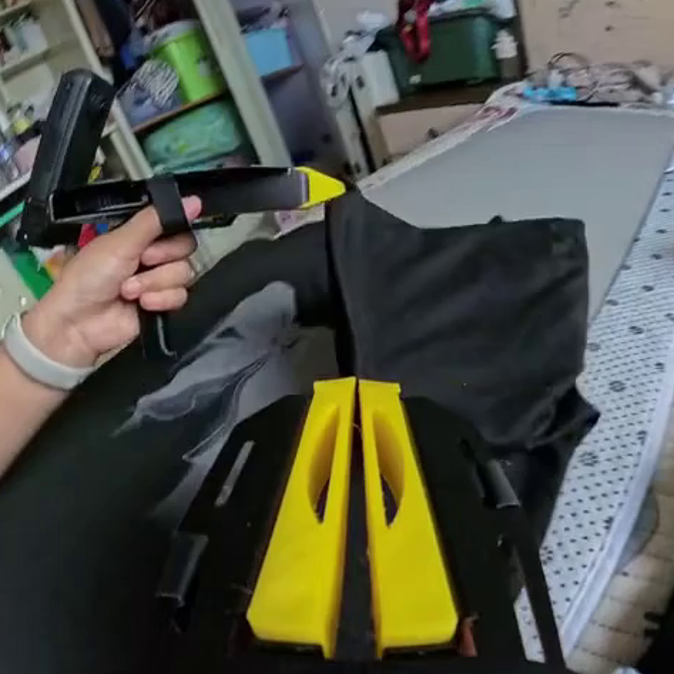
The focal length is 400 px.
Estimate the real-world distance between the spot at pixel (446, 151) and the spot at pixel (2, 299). 82.6 inches.
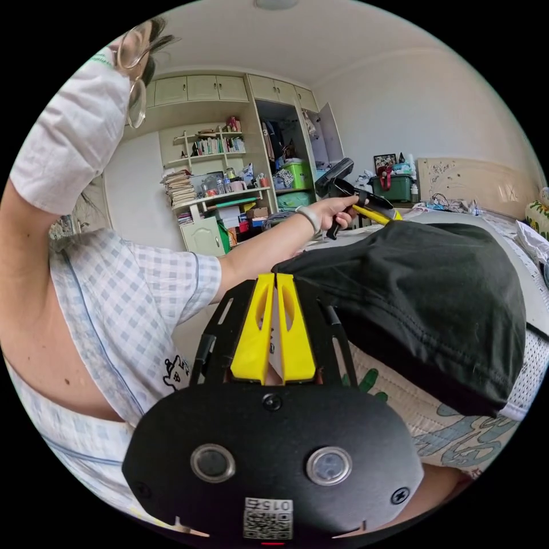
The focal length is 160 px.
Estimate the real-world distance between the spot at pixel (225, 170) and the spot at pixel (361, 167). 86.5 inches.
